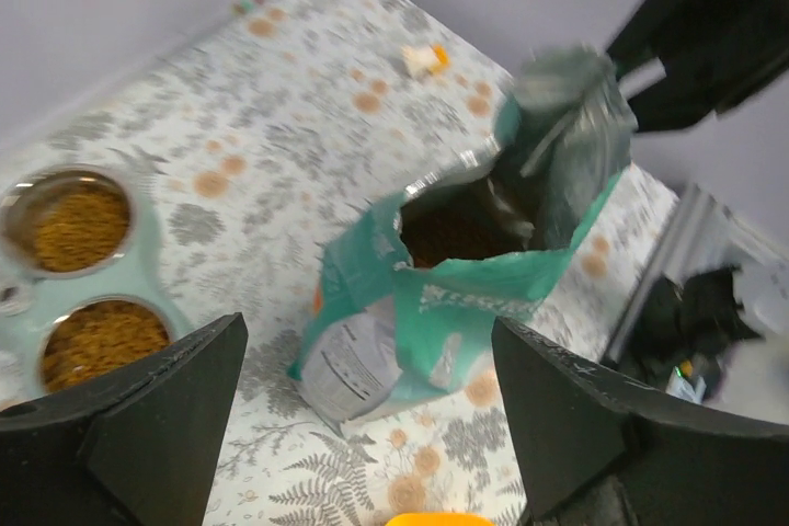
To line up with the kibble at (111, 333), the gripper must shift left.
